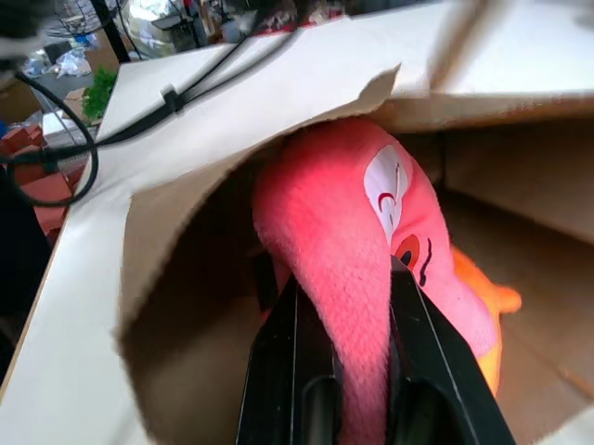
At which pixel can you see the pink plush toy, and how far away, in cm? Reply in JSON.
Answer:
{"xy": [357, 233], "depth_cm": 6.8}

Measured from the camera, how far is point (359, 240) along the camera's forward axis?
0.219 feet

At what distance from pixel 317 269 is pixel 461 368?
0.027m

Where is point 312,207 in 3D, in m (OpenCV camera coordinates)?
(0.003, -0.003, 0.070)

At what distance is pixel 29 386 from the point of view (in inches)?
7.02

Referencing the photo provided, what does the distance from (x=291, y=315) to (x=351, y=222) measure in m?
0.020

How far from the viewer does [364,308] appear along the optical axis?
0.062 meters

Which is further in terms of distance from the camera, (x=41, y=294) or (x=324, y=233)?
(x=41, y=294)

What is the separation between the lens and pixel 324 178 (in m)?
0.074

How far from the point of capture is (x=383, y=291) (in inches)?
2.56

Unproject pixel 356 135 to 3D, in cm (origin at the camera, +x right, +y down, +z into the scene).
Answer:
(1.5, -2.1, 9.0)

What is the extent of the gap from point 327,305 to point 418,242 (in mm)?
62

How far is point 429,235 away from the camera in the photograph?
117 mm

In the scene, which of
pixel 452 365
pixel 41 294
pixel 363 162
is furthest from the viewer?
pixel 41 294

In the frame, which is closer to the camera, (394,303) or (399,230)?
(394,303)

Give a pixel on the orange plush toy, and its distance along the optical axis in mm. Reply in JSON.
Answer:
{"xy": [483, 311], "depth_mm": 121}

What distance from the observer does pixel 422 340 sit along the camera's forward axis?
6.0cm

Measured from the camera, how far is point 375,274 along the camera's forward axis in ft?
0.214

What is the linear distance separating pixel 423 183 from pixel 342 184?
0.189 feet
